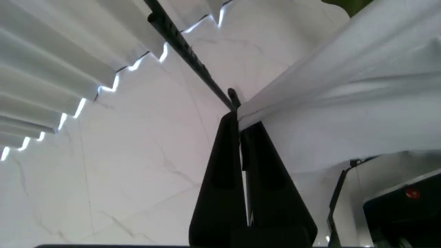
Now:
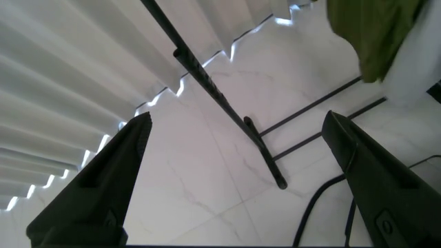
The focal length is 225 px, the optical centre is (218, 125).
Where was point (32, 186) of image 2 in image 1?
[6, 148]
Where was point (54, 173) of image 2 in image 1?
[29, 136]
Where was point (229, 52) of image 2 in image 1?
[217, 17]
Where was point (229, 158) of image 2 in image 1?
[211, 130]
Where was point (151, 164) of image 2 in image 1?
[131, 132]
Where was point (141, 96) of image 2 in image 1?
[121, 60]
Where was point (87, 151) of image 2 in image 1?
[63, 114]
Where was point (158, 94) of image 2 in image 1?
[139, 58]
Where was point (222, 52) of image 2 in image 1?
[210, 16]
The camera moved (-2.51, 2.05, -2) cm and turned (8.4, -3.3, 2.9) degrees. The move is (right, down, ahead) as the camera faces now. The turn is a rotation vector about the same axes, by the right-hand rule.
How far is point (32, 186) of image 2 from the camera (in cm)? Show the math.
Same point in image 1: (6, 148)
Lens distortion: small
With the camera's turn undone = (6, 148) rotated by (-8.4, 3.3, -2.9) degrees = (26, 190)
Shift in x = 26 - 32 = -6 px, too small to triangulate
Estimated depth: about 171.6 cm
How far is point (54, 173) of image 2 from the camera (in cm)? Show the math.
Same point in image 1: (29, 136)
Lens distortion: small
With the camera's turn undone = (29, 136) rotated by (-8.4, 3.3, -2.9) degrees = (48, 177)
Shift in x = 48 - 54 = -6 px, too small to triangulate
Estimated depth: about 159.3 cm
